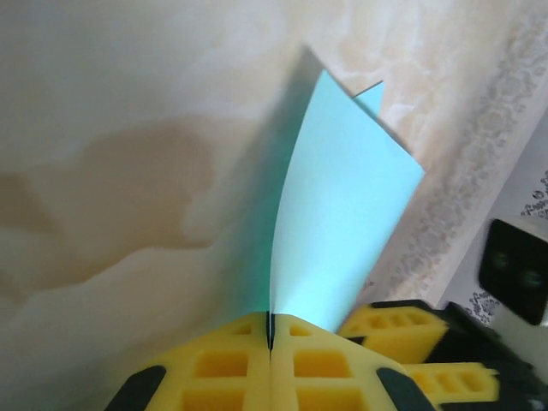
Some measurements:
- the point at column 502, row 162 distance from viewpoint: 37.1 cm
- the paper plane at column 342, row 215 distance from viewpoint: 11.7 cm
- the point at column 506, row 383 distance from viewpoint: 13.7 cm
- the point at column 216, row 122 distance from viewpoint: 6.1 cm
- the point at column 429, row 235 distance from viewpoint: 25.2 cm
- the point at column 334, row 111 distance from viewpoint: 8.7 cm
